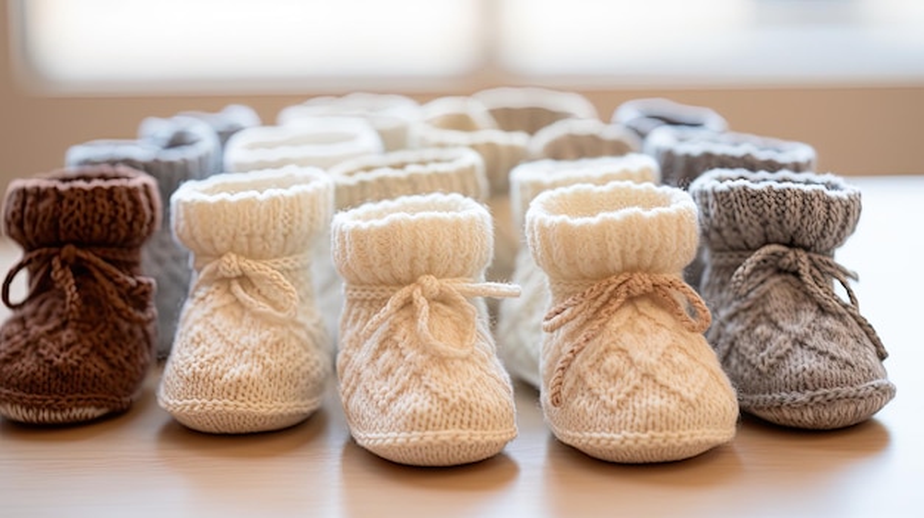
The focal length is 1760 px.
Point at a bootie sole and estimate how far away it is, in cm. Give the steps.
Pixel: (436, 446)
Edge pixels: (359, 444), (515, 436)
Size in the image = sqrt((515 - 359)**2 + (444 - 436)**2) = 156 px
Real size ~ 5.1 cm
Distance = focal length * real size / size in the image = 1760 * 5.1 / 156 = 57.5 cm
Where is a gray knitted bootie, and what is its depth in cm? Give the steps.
Pixel: (787, 297)
Edge pixels: (749, 173), (828, 427)
Size in the image = sqrt((828 - 749)**2 + (427 - 173)**2) = 266 px
Real size ~ 9.3 cm
Distance = focal length * real size / size in the image = 1760 * 9.3 / 266 = 61.5 cm
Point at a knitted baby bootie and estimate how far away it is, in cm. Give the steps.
Pixel: (628, 326)
Edge pixels: (595, 188), (657, 459)
Size in the image = sqrt((657 - 595)**2 + (459 - 188)**2) = 278 px
Real size ~ 9.3 cm
Distance = focal length * real size / size in the image = 1760 * 9.3 / 278 = 58.9 cm
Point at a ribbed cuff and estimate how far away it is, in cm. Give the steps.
Pixel: (775, 210)
Edge pixels: (698, 207), (859, 213)
Size in the image = sqrt((859 - 698)**2 + (213 - 207)**2) = 161 px
Real size ~ 5.7 cm
Distance = focal length * real size / size in the image = 1760 * 5.7 / 161 = 62.3 cm
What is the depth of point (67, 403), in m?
0.62
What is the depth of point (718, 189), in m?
0.63
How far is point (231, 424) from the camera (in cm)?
60.9
